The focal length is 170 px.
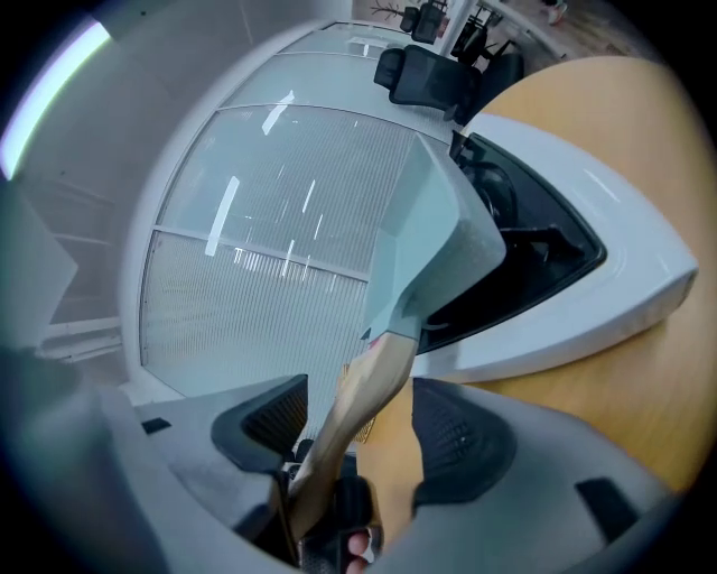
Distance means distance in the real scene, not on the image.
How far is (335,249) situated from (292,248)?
0.693 feet

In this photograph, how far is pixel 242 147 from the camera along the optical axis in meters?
0.743

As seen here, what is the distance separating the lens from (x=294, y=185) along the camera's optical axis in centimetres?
78.2

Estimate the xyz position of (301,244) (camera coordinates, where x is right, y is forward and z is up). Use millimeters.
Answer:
(-278, 794, 217)

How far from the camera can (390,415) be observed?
13.28 inches

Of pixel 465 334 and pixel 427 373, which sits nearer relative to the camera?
pixel 465 334

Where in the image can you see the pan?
(433,241)

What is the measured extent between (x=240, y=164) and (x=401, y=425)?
136.8 cm

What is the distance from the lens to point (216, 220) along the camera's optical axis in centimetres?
74.4

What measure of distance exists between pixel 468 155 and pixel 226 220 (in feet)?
3.498

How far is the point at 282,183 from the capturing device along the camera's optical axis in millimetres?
775

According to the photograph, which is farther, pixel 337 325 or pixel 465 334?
pixel 337 325

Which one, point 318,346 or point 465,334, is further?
point 318,346

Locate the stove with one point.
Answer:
[584,279]

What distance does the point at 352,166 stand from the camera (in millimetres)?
808

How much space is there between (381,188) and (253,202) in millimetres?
690

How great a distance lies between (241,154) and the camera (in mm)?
744

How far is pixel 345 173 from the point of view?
31.68 inches

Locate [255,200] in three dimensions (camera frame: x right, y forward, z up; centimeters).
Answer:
(-54.9, 76.5, 47.7)
